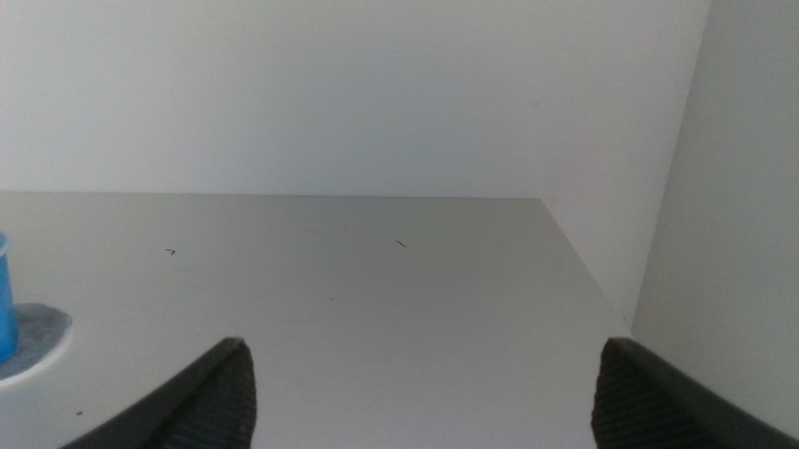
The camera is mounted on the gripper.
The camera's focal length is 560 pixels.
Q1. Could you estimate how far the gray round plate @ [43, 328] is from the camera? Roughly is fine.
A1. 41 cm

